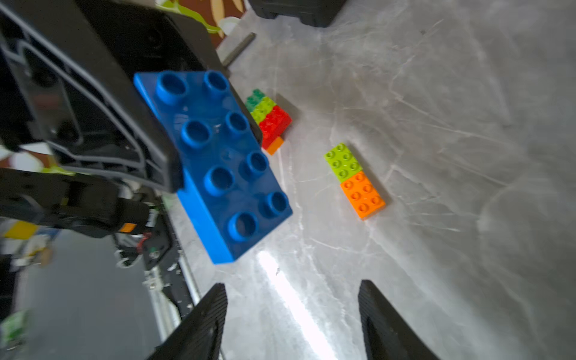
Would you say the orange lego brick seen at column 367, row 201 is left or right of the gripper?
Hmm, right.
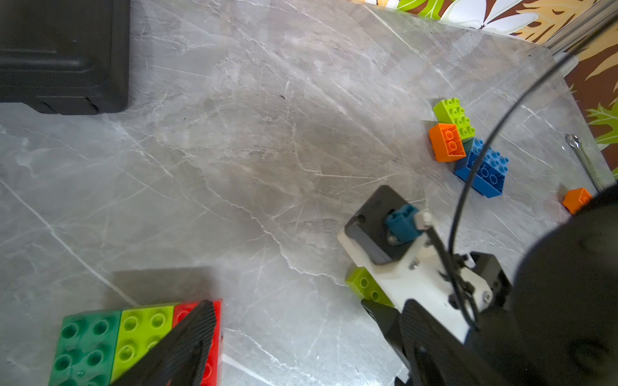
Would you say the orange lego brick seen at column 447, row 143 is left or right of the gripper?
Hmm, right.
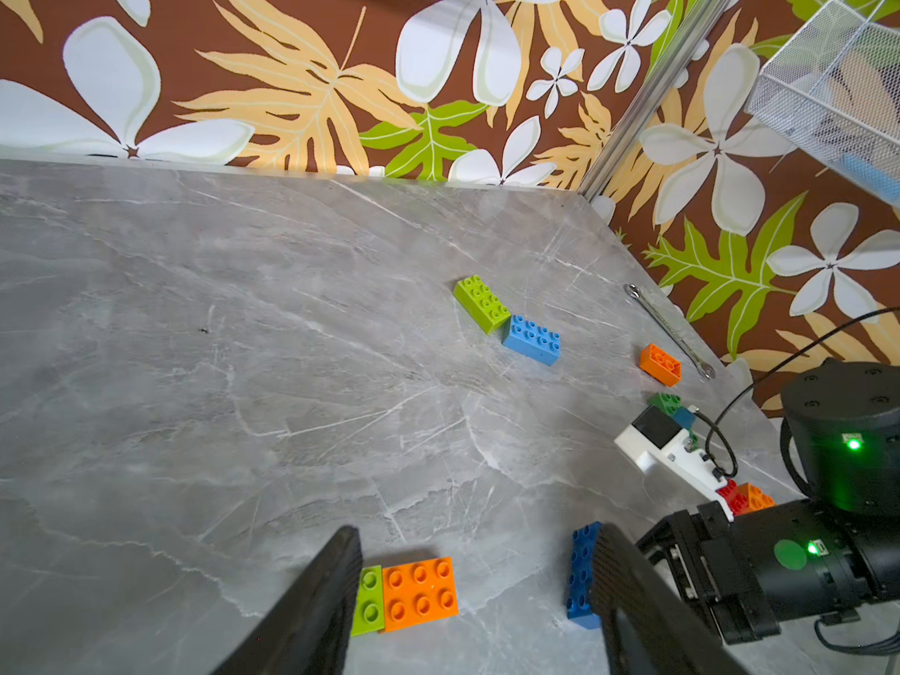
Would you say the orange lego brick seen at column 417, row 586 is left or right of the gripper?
Hmm, left.
